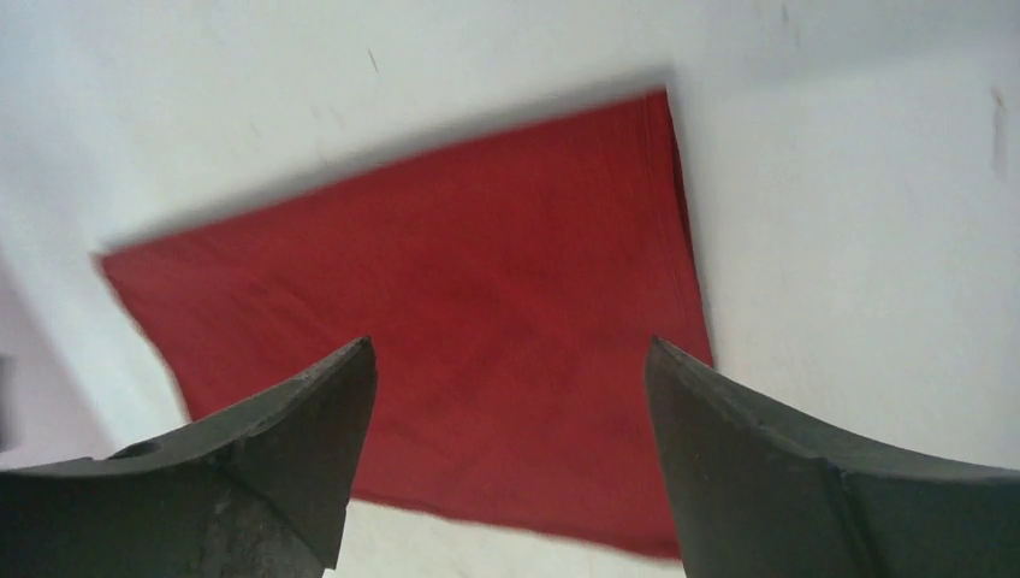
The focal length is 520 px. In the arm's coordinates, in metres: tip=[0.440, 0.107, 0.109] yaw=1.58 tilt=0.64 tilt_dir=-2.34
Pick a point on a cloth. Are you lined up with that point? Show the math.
Cloth: at (493, 253)
Where the gripper would land if lowered vertically: (609, 246)
Gap right in the picture ≈ -0.057 m
Gap up in the picture ≈ -0.014 m
Picture right, in the arm's axes = (cos(yaw), sin(yaw)) = (cos(1.58), sin(1.58)) = (-0.009, 1.000)
Picture up, in the arm's axes = (-sin(yaw), cos(yaw)) = (-1.000, -0.009)
Move = gap right × picture right + gap up × picture up = -0.057 × (-0.009, 1.000) + (-0.014) × (-1.000, -0.009) = (0.015, -0.057) m
New position = tip + move = (0.440, 0.107) + (0.015, -0.057) = (0.455, 0.050) m
Distance to move = √(0.015² + (-0.057)²) = 0.059 m
Lined up (within 0.02 m)? 0.059 ≥ 0.02, so no
